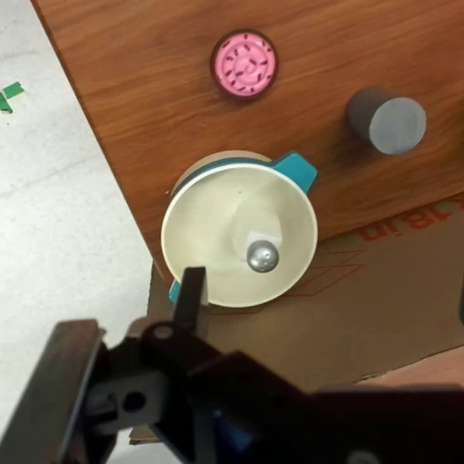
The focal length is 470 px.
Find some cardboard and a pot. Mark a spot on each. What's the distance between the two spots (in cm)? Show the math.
Cardboard: at (388, 302), depth ≈ 34.8 cm
Pot: at (202, 212), depth ≈ 36.6 cm
Difference in the image plane ≈ 15.4 cm
Depth difference = 36.6 - 34.8 = 1.8 cm
Total distance = sqrt(difference in the image plane^2 + depth difference^2) = sqrt(15.4^2 + 1.8^2) = 15.5 cm
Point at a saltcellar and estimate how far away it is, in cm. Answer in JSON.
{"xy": [263, 256], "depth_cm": 34.3}
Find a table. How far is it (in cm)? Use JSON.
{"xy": [150, 116], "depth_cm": 39.5}
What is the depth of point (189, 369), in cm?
9.8
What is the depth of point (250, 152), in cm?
41.1
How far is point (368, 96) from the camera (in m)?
0.378
